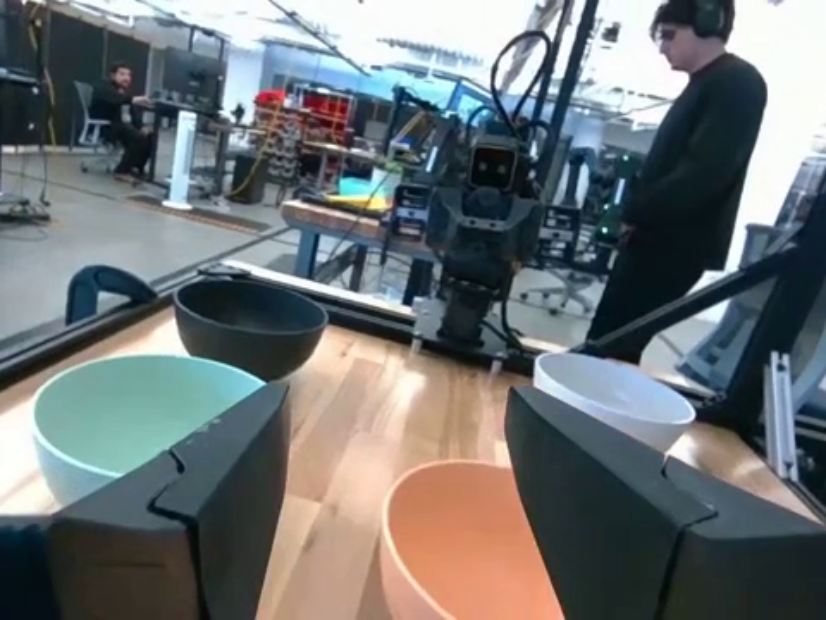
Tell me the name of whichever is farther from the gripper's fingertips, the peach bowl seen at column 463, row 569 or the mint green bowl seen at column 119, row 405.
Answer: mint green bowl
The spot occupied by the mint green bowl seen at column 119, row 405 is where the black bowl seen at column 229, row 336 needs to end up; what move in the camera's left/right, up/down and forward/back directions gets it there? (Unit: centimetres) Positive means right and down and forward.
Answer: [-5.3, 4.4, -10.1]
